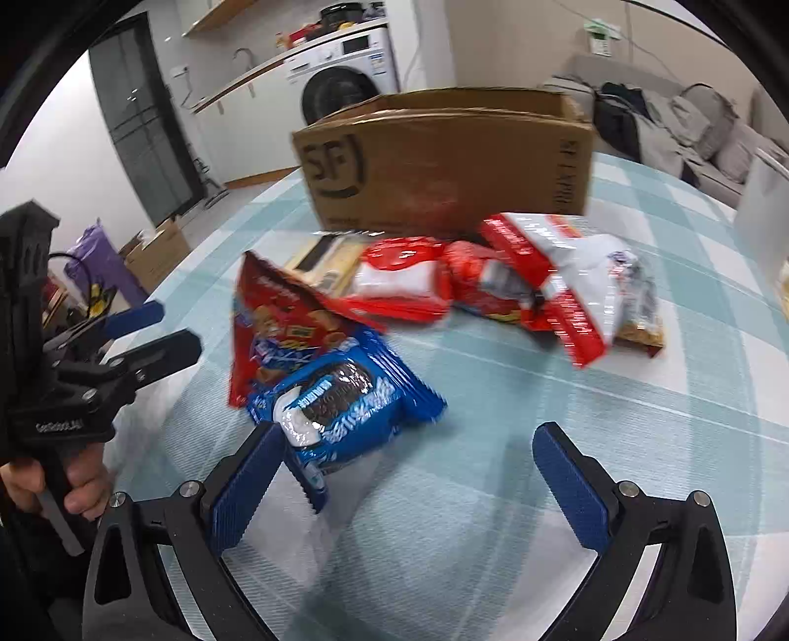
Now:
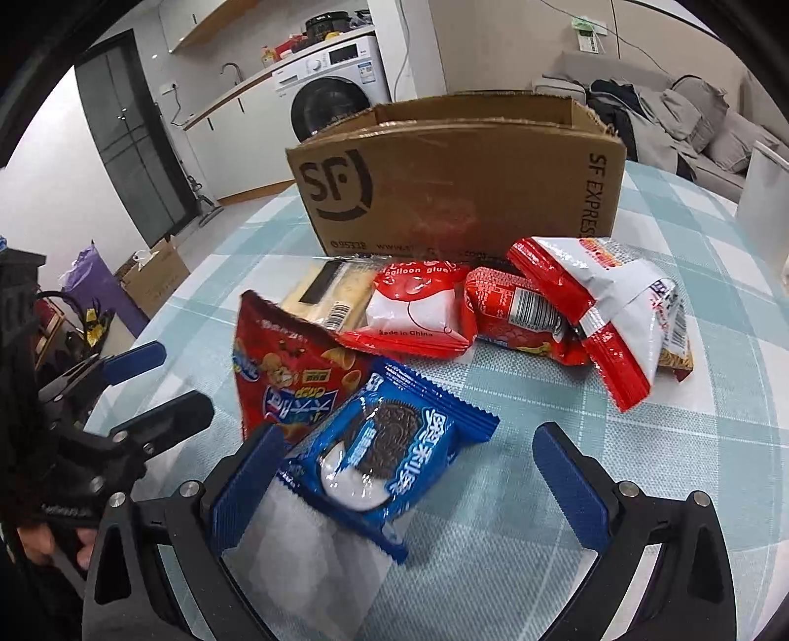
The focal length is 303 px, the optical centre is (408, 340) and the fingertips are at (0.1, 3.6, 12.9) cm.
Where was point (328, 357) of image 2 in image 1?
[314, 317]
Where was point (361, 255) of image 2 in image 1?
[355, 231]
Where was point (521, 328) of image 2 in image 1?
[492, 295]
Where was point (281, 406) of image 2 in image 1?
[265, 352]
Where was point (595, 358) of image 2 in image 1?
[556, 321]
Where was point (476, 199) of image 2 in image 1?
[458, 180]
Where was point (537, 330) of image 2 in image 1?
[506, 297]
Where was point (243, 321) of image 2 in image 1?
[242, 275]
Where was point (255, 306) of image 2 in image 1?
[253, 264]
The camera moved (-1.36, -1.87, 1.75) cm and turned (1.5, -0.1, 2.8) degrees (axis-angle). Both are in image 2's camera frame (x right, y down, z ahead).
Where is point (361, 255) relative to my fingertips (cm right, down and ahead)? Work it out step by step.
Same point in image 1: (355, 231)
Lens distortion: too large to triangulate
Estimated depth ≈ 25.4 cm
Right of the camera ≈ -4.1 cm
Down from the camera ≈ -7.4 cm
Offset = (right, down, depth) - fingertips = (-4.1, -7.4, 25.4) - (0.1, 3.6, 12.9) = (-4.2, -11.0, 12.5) cm
Between the fingers? no
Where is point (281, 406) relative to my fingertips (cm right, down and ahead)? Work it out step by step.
Same point in image 1: (265, 352)
Lens distortion: too large to triangulate
Estimated depth ≈ 14.4 cm
Right of the camera ≈ -6.6 cm
Down from the camera ≈ 3.4 cm
Offset = (right, down, depth) - fingertips = (-6.6, 3.4, 14.4) - (0.1, 3.6, 12.9) = (-6.7, -0.2, 1.5) cm
Between the fingers? no
